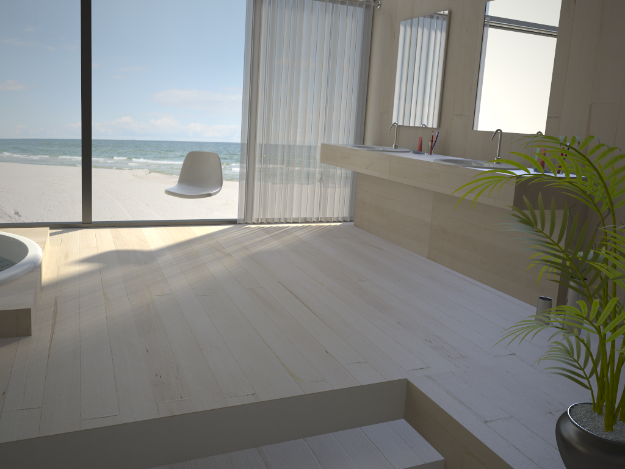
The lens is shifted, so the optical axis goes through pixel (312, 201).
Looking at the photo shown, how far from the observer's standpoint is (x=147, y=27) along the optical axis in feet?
45.3

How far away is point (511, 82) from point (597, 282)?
4.42 ft

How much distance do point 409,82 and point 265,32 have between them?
1.29 meters

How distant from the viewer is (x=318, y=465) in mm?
1852

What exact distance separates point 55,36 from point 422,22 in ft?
37.9

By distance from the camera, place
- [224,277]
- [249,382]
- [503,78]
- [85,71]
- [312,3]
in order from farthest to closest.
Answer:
[312,3] > [85,71] > [503,78] > [224,277] > [249,382]

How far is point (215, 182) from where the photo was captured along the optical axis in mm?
4353

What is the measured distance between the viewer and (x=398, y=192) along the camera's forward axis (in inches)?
175

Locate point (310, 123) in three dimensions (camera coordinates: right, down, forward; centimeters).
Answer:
(-1, -71, 489)

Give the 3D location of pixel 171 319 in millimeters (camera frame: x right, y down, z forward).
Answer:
(-679, 567, 2606)

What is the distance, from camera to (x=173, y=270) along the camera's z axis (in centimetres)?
339

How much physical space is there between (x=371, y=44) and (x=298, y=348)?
11.6 feet

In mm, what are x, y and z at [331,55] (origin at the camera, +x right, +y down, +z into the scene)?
(175, -1331, 4922)

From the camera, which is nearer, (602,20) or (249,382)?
(249,382)

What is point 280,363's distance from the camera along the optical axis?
2.22 meters

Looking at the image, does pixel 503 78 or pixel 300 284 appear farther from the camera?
pixel 503 78

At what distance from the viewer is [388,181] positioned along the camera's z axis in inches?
181

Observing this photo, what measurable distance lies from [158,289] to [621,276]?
94.7 inches

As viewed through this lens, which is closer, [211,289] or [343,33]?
[211,289]

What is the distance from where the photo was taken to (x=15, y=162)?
13071mm

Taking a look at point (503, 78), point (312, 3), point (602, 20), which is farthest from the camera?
point (312, 3)

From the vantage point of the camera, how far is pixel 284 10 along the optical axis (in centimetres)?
461

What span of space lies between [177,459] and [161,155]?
43.7ft
